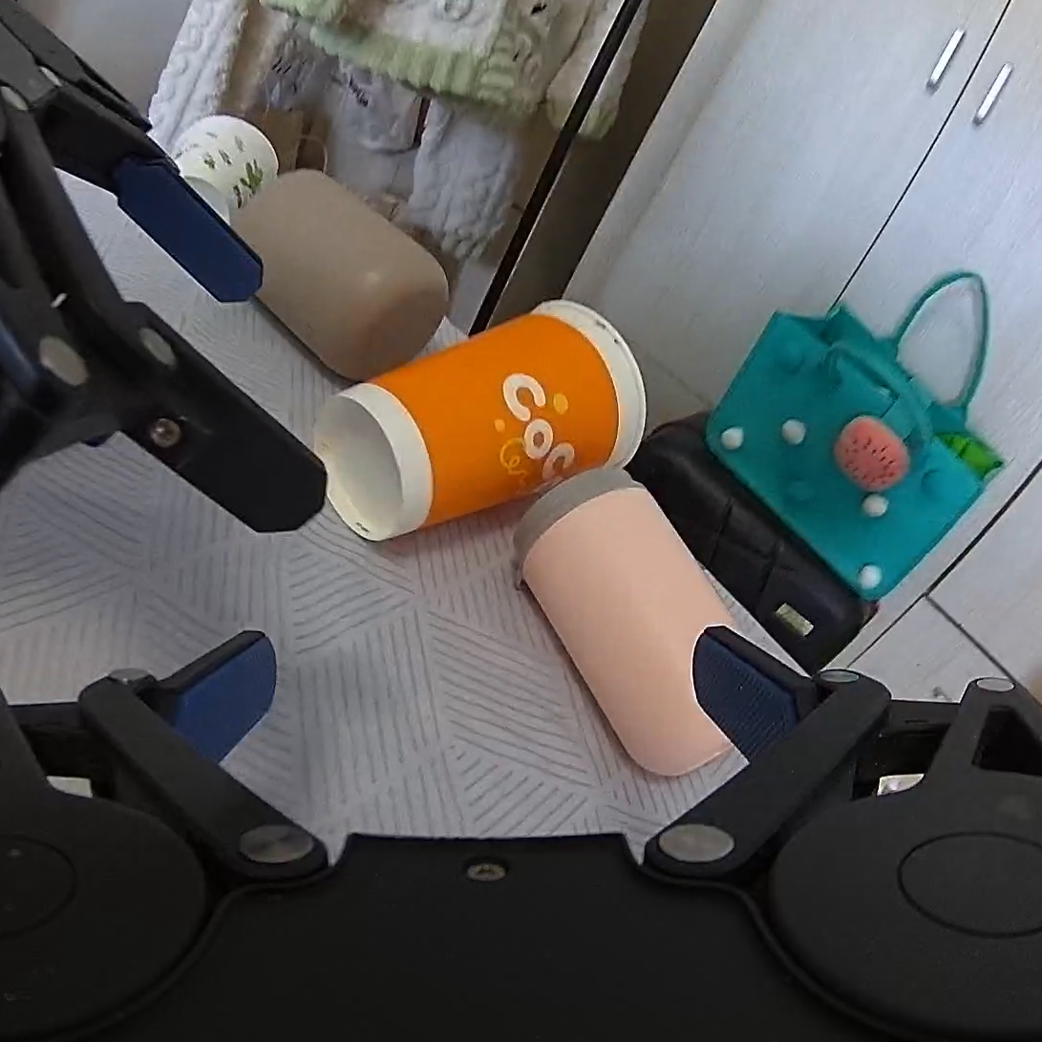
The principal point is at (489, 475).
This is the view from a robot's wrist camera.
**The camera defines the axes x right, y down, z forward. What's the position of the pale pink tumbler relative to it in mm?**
51, 43, 251

